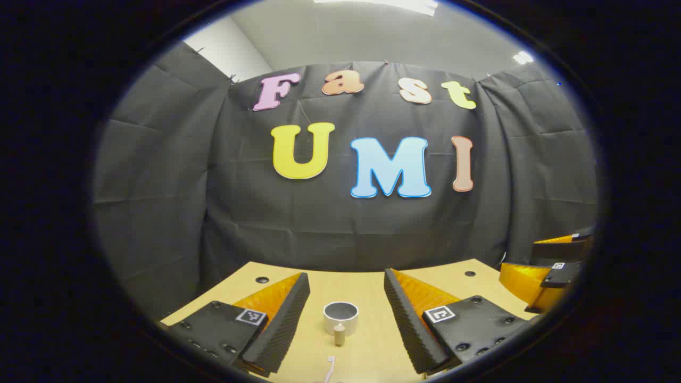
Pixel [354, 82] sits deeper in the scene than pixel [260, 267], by 86 millimetres.
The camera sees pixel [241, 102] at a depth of 596 millimetres.
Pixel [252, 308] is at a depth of 70 millimetres.
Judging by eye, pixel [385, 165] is 553 millimetres from the camera.
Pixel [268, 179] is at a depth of 588 millimetres.
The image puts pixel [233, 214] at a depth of 594 millimetres.
